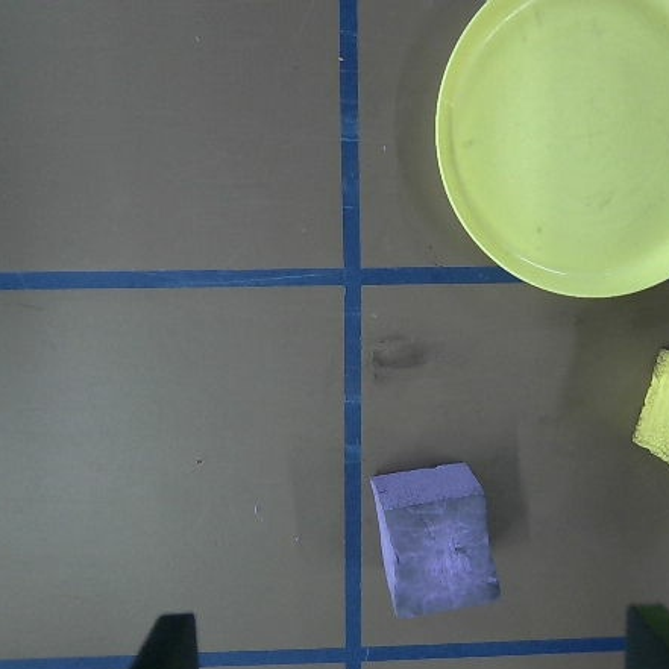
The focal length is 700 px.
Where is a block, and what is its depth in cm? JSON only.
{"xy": [439, 568], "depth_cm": 37.4}
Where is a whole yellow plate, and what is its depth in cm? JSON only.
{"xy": [601, 122], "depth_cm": 39.6}
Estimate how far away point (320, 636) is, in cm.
44.0
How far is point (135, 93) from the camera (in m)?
0.383
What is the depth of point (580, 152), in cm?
39.8
